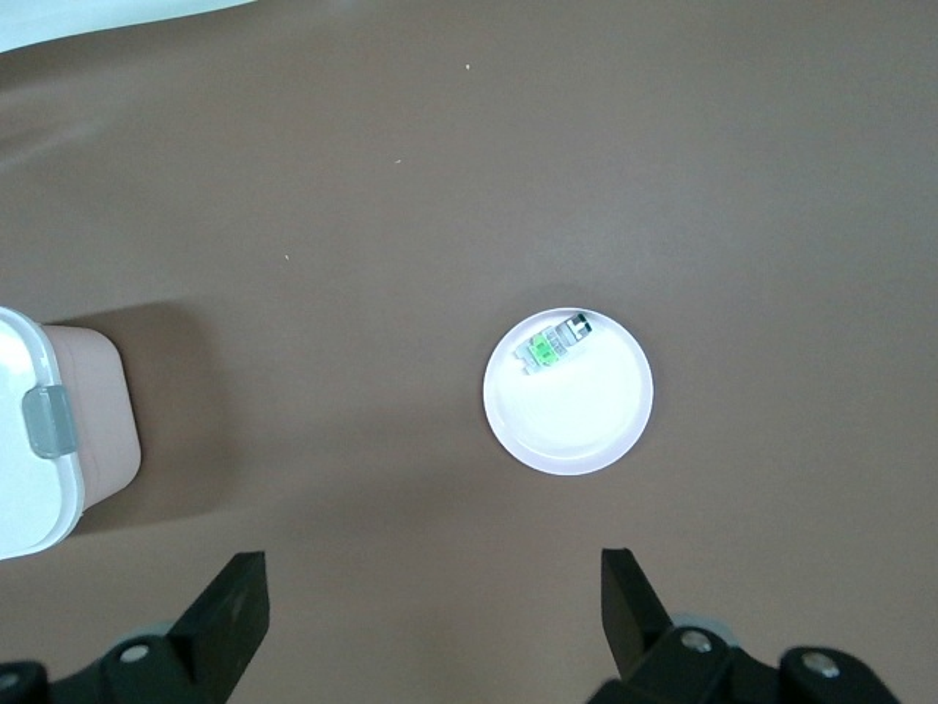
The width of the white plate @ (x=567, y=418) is 7.2 in.
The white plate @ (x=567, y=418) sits 25.1 in from the camera.
